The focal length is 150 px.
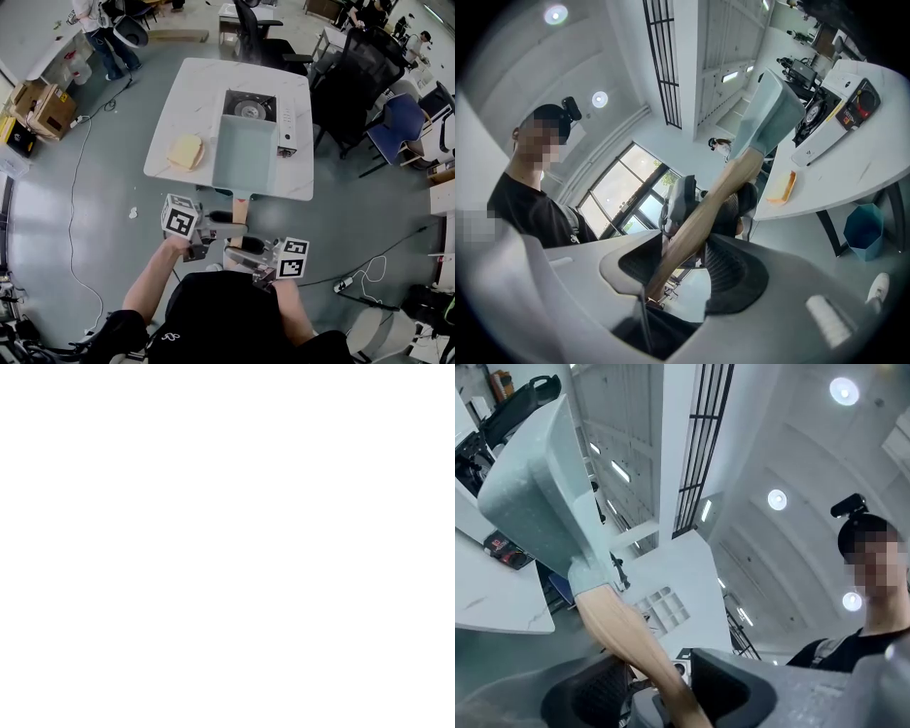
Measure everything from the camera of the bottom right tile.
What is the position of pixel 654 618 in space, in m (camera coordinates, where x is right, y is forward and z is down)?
(-0.613, 2.992, 1.632)

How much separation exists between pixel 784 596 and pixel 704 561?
3.697 m

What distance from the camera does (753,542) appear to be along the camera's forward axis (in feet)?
18.123

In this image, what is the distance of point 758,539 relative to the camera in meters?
5.274

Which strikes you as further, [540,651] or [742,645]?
[742,645]

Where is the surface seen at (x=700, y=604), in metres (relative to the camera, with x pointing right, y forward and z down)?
(0.472, 3.411, 1.413)

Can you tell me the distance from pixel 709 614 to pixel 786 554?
339.2 cm

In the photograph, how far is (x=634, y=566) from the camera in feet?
12.258

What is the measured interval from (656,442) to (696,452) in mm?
929

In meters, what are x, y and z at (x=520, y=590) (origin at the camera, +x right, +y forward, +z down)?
(-0.392, 0.215, 0.092)

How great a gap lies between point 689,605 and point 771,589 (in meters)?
4.015

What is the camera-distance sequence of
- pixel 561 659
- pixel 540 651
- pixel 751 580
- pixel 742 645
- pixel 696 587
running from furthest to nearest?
pixel 751 580, pixel 742 645, pixel 696 587, pixel 561 659, pixel 540 651

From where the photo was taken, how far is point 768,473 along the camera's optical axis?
160.99 inches

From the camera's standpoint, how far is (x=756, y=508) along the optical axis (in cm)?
490.3

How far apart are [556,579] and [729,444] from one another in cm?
415.6

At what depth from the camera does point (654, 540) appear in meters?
4.144

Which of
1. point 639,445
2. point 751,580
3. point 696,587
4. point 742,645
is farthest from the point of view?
point 751,580

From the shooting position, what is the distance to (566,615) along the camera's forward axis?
5.386 feet

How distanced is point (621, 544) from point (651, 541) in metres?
1.321

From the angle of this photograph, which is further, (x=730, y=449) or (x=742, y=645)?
(x=742, y=645)

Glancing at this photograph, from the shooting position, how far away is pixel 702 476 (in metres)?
3.365

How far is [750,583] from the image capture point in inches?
247.14

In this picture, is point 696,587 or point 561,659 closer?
point 561,659
